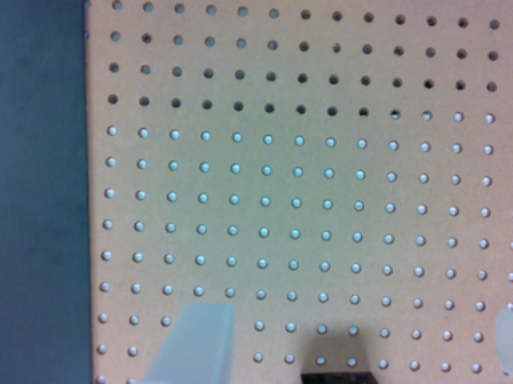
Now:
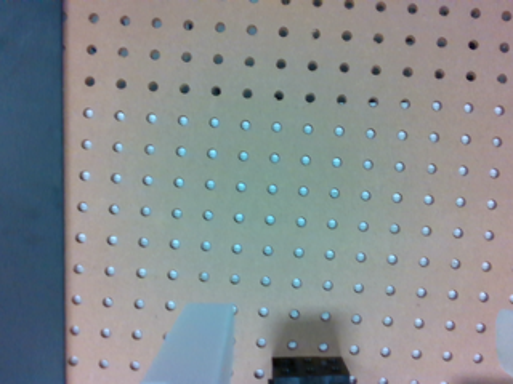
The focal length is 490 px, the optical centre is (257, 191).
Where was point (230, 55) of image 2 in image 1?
[251, 70]
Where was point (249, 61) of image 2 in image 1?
[270, 76]
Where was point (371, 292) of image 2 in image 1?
[398, 305]
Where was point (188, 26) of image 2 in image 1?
[209, 42]
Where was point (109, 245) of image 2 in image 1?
[135, 263]
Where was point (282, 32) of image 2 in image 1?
[303, 47]
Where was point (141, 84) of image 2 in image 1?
[164, 100]
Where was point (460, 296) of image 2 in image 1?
[488, 308]
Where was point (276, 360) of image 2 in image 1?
[305, 377]
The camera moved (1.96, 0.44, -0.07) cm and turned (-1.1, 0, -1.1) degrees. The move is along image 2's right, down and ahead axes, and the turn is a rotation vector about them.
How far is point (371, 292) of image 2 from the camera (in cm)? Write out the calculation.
Match in image 1: (398, 305)
Lens distortion: small
Without the rotation = (398, 305) rotated by (1.1, 0, 1.1) degrees = (395, 298)
Parallax in x = 395 − 371 = 24 px
Pixels from centre = 395 − 257 = 138 px
Depth = (focal length × move right − pixels from centre × move ahead) / parallax = (490 × 1.96 − 138 × (-0.07)) / 24 = (960.4 − (-9.66)) / 24 = 970.06 / 24 = 40.4 cm
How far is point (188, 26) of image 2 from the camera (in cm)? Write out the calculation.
Match in image 1: (209, 42)
Lens distortion: small
Without the rotation = (209, 42) rotated by (1.1, 0, 1.1) degrees = (212, 31)
Parallax in x = 212 − 188 = 24 px
Pixels from centre = 212 − 257 = -45 px
Depth = (focal length × move right − pixels from centre × move ahead) / parallax = (490 × 1.96 − (-45) × (-0.07)) / 24 = (960.4 − 3.15) / 24 = 957.25 / 24 = 39.9 cm
